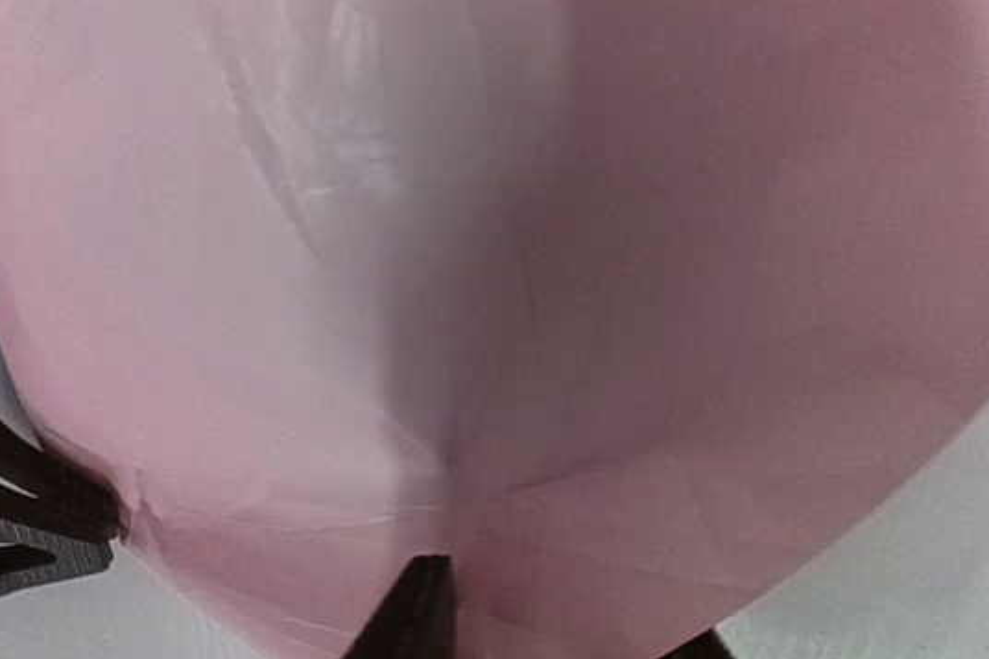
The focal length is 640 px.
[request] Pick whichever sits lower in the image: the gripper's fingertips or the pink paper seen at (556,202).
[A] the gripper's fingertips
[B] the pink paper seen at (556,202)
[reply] A
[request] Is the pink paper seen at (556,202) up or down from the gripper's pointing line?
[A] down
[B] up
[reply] B
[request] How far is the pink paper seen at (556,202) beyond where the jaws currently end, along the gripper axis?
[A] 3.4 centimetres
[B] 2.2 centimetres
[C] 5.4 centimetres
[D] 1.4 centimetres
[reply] A
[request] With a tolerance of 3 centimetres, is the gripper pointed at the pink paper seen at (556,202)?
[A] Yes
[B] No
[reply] B
